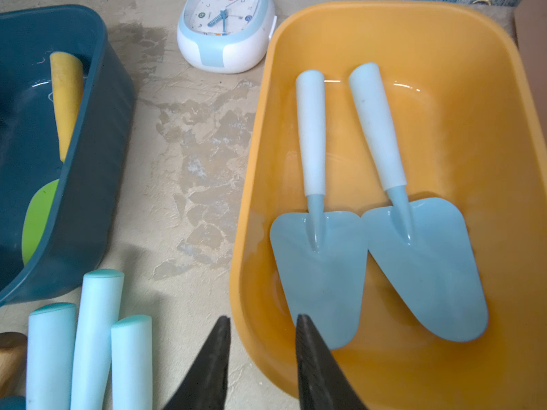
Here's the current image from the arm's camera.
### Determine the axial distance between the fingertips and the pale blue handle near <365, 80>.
15.8 centimeters more.

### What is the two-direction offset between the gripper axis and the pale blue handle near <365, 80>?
In the tool frame, pointing the fingers straight at the pale blue handle near <365, 80> calls for a shift of 8.6 centimeters to the right and 8.7 centimeters up.

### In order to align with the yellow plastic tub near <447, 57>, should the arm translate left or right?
Right.

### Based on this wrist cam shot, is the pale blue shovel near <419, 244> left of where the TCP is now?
no

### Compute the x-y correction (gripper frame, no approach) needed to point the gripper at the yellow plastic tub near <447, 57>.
It's 15.0 centimeters to the right and 10.3 centimeters up.

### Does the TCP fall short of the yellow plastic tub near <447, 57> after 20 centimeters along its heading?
no

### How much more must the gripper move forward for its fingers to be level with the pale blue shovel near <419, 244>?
Estimated 7.5 centimeters.

